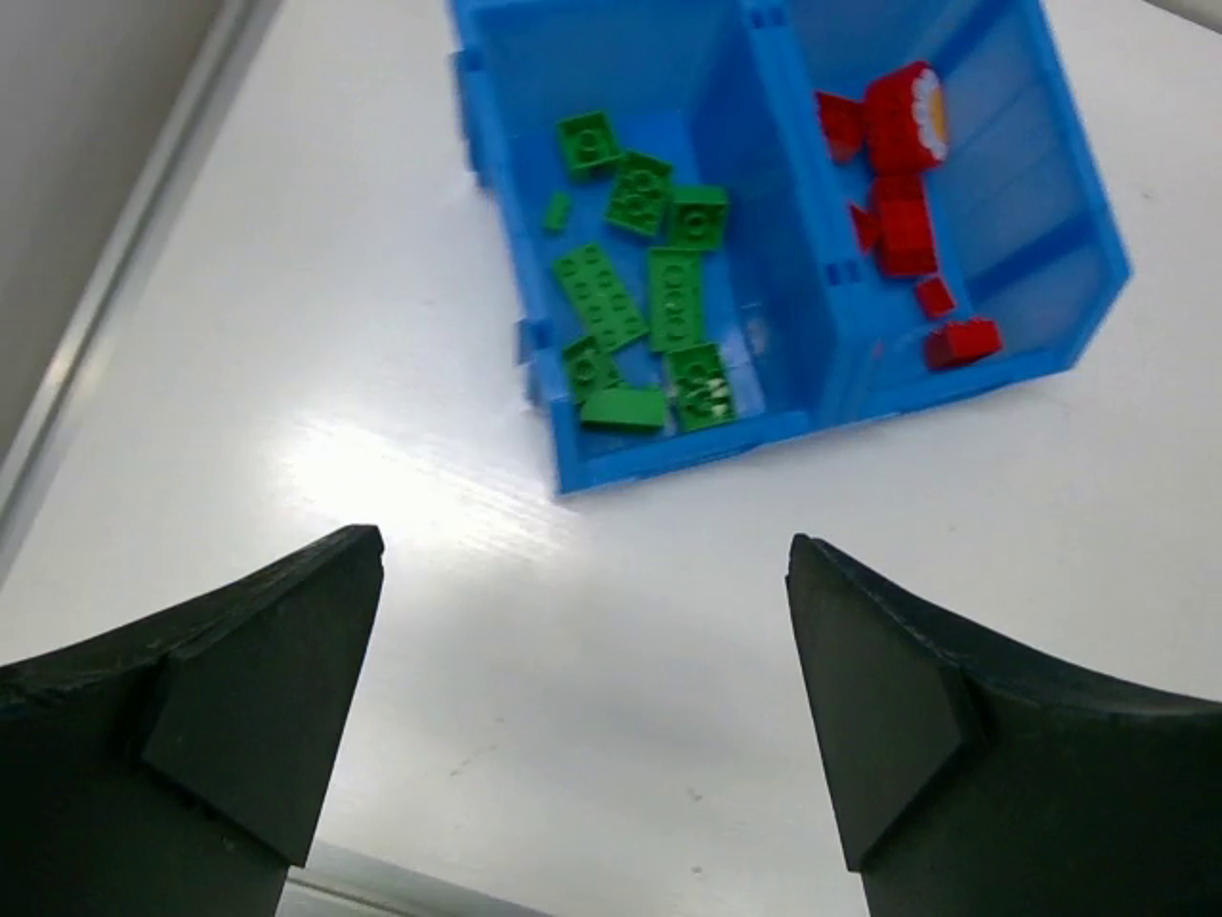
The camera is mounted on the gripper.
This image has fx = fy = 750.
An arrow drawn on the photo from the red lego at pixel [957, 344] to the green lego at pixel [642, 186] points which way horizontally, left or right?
Left.
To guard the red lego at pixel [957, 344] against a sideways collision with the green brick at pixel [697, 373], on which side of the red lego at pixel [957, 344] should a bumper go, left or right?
Left.
